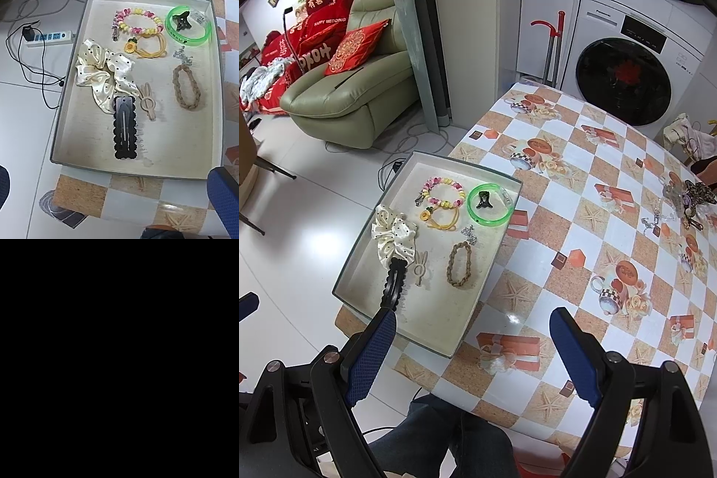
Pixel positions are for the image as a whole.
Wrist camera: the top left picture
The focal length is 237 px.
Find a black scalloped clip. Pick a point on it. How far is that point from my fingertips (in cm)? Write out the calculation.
Where the fingertips would meet: pixel (106, 160), depth ≈ 13.1 cm
Black scalloped clip: pixel (125, 128), depth ≈ 30.2 cm
Ahead = object depth − fingertip depth = 30.2 − 13.1 = 17.1 cm
Right of the fingertips ≈ 2.5 cm
Down from the fingertips ≈ 0.4 cm
Distance = √(ahead² + right² + down²) = √(17.1² + 2.5² + 0.4²) = 17.3 cm
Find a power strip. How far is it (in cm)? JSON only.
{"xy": [50, 38], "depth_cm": 103.5}
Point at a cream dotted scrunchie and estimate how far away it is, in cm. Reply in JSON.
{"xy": [104, 74], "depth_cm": 30.9}
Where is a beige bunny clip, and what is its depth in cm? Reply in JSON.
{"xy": [148, 102], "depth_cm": 31.8}
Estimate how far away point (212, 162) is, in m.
0.287
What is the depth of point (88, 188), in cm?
28.5
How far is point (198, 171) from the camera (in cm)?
28.4
